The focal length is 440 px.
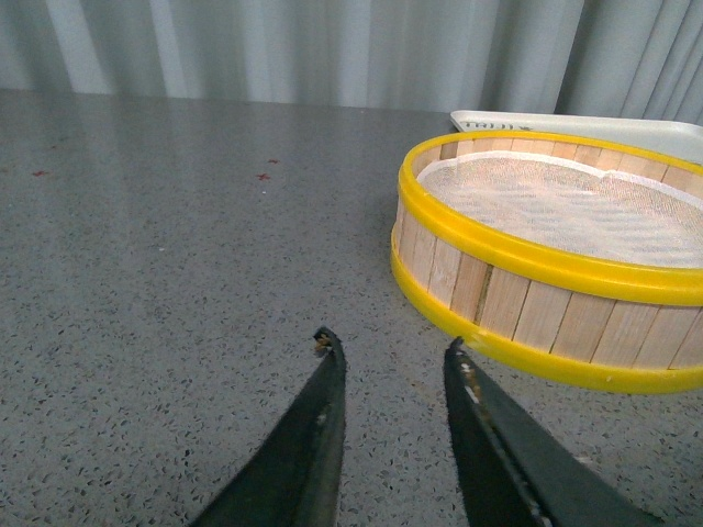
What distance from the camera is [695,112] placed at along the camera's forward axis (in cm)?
67.8

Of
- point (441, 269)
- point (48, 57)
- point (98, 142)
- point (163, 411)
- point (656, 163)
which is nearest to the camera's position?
point (163, 411)

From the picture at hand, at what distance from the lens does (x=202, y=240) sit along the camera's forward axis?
0.313 metres

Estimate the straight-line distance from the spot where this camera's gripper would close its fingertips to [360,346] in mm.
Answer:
126

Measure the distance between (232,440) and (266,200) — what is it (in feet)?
0.797

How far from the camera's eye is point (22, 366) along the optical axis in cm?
20.4

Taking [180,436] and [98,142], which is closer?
[180,436]

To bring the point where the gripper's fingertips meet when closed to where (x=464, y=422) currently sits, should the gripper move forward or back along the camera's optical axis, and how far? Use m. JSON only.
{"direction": "back", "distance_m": 0.018}

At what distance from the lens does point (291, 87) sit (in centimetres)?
71.1

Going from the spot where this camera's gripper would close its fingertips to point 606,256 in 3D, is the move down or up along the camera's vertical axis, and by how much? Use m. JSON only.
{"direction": "up", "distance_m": 0.029}

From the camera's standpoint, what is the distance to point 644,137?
0.627 metres

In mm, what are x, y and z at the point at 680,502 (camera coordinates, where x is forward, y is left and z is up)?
(163, -124, -87)

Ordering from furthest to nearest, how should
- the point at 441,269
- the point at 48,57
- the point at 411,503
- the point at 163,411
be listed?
the point at 48,57 > the point at 441,269 > the point at 163,411 > the point at 411,503

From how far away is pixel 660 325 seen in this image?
7.33 inches

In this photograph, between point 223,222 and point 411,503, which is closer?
point 411,503

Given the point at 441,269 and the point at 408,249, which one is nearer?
the point at 441,269

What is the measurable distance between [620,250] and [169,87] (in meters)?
0.690

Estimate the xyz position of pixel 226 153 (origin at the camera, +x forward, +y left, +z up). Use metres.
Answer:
(0.486, 0.138, 0.130)

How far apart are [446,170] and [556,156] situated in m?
0.099

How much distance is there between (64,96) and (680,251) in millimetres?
837

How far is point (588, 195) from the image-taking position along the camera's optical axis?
344 millimetres

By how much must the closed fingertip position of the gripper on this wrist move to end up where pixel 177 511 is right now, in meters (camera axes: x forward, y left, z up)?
(0.048, 0.069, -0.062)

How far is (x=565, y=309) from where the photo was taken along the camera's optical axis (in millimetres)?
193

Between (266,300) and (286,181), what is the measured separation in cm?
19.2

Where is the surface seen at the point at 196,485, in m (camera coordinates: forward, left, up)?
(0.158, 0.056, -0.079)

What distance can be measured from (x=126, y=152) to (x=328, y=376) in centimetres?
47.8

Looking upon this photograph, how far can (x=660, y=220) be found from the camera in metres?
0.311
